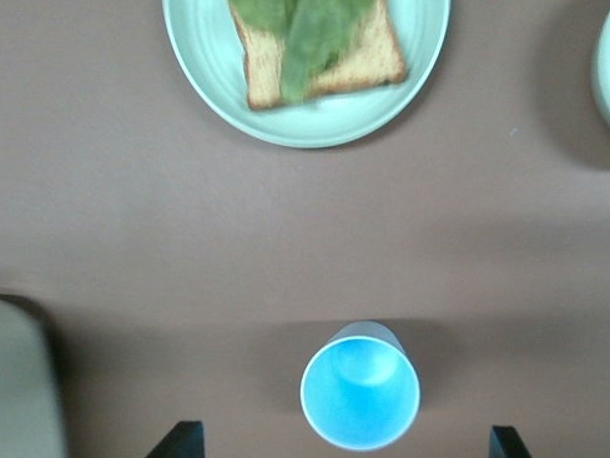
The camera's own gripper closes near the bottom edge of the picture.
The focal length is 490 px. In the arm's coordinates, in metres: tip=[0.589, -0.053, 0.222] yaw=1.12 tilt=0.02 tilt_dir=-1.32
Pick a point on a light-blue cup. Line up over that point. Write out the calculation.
Light-blue cup: pixel (358, 393)
Spot straight below the gripper: (368, 330)
Offset right in the picture: about -0.011 m
Offset up in the picture: about -0.058 m
Picture right, in the arm's axes = (cos(yaw), sin(yaw)) = (cos(1.12), sin(1.12)) = (0.436, 0.900)
Picture up, in the arm's axes = (-sin(yaw), cos(yaw)) = (-0.900, 0.436)
Move = offset right * picture right + offset up * picture up = -0.011 * (0.436, 0.900) + (-0.058) * (-0.900, 0.436) = (0.047, -0.035) m
Goal = tip + move = (0.589, -0.053) + (0.047, -0.035) = (0.636, -0.088) m
Length of the move = sqrt(0.047^2 + (-0.035)^2) = 0.059 m
Lined up before moving (within 0.02 m)? 0.059 >= 0.02, so no
